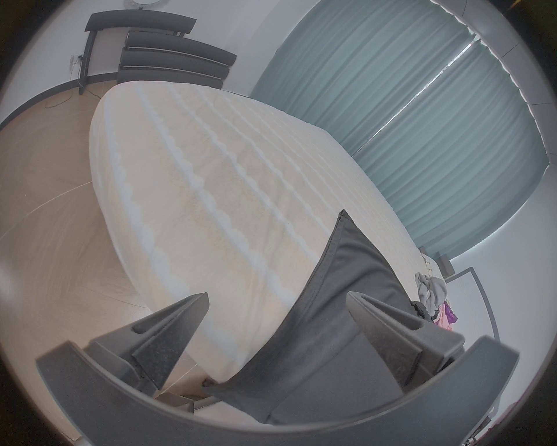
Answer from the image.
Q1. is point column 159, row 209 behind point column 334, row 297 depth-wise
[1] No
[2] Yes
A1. 1

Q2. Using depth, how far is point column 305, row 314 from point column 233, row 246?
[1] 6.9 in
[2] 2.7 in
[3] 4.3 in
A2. 3

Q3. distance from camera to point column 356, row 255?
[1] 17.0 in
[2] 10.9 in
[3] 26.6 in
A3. 2

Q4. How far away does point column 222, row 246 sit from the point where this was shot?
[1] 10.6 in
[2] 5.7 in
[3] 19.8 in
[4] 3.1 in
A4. 2

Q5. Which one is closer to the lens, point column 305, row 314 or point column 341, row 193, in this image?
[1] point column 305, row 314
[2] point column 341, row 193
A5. 1

